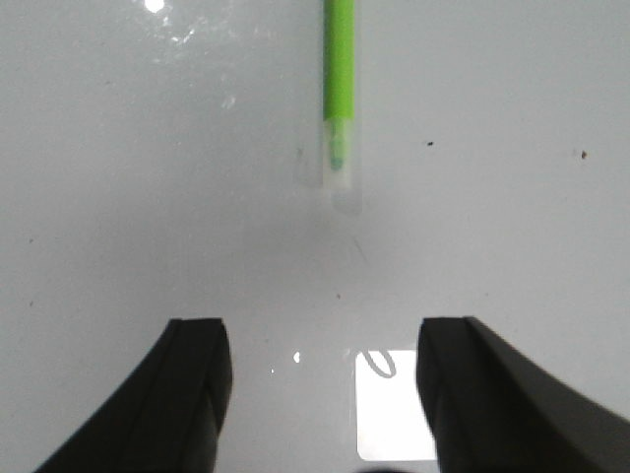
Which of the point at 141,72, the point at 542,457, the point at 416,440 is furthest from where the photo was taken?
the point at 141,72

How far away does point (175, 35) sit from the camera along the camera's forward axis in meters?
0.265

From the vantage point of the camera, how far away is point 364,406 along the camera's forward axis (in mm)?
243

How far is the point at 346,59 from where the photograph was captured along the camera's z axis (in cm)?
26.1

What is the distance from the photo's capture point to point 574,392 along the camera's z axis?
0.078 meters

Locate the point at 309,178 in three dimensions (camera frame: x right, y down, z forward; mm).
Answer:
(-5, -25, 255)

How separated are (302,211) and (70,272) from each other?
0.125 m

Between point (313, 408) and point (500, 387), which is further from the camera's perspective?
point (313, 408)

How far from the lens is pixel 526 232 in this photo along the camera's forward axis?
25.2 cm

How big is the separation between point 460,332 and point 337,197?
0.157 metres

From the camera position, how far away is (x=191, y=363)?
0.302 feet

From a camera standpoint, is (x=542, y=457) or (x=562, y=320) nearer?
(x=542, y=457)

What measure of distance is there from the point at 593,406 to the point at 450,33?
0.761 feet

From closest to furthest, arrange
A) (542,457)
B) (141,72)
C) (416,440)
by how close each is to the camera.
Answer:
(542,457) → (416,440) → (141,72)

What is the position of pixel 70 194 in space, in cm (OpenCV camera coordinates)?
(-13.1, -1.7, 25.6)

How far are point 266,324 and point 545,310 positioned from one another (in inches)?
5.62

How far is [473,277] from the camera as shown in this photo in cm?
24.9

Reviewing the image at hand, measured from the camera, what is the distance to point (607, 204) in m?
0.253

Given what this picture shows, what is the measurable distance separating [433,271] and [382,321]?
3.7 centimetres

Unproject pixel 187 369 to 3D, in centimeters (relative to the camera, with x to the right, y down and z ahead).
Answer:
(-2.5, 2.7, 9.0)

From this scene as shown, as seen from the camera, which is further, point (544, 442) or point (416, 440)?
point (416, 440)

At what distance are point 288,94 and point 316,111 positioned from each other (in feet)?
0.058

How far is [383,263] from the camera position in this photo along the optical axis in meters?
0.250
